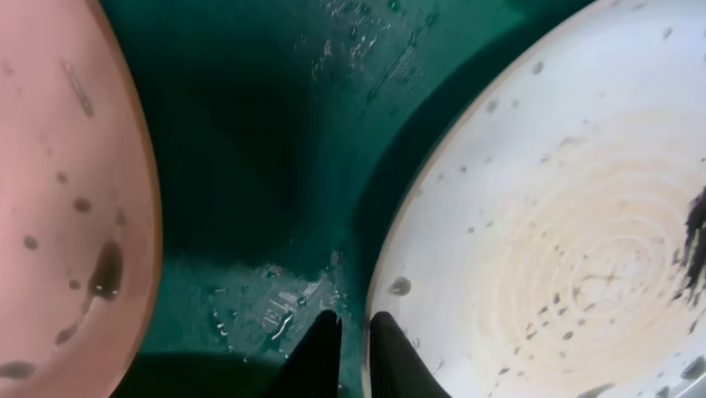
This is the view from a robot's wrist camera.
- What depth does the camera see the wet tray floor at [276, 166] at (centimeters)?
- That's 9.6cm.
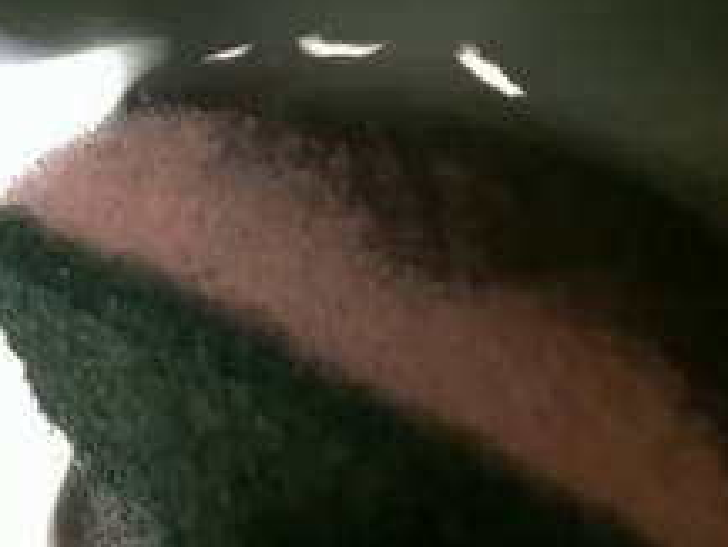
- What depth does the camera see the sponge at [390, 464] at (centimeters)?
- That's 6.5cm.
